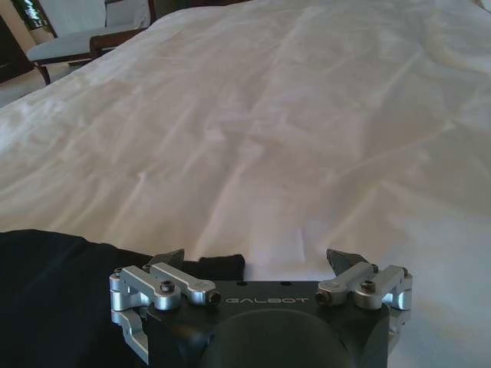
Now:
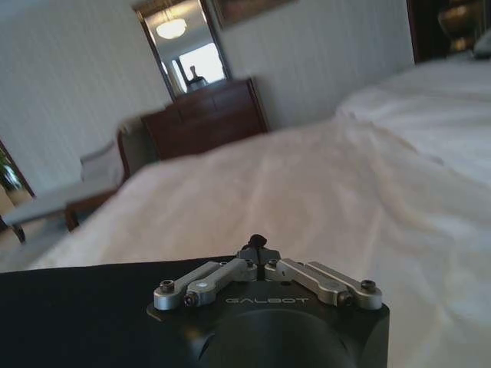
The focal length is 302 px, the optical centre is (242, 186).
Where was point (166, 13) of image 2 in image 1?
out of view
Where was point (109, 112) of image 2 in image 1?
out of view
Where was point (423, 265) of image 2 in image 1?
[444, 93]
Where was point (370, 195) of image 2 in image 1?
[413, 41]
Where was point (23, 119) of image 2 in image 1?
out of view
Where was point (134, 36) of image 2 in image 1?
out of view
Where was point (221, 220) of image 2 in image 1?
[251, 50]
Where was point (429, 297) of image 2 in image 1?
[440, 113]
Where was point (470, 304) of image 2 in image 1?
[477, 119]
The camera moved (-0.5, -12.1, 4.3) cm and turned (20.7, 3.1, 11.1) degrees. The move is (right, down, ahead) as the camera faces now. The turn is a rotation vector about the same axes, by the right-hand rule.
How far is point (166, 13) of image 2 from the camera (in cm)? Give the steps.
Same point in image 1: out of view, so can't triangulate
Depth ≈ 297.1 cm
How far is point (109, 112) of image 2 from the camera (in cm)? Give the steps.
Same point in image 1: out of view, so can't triangulate
Depth ≈ 345.5 cm
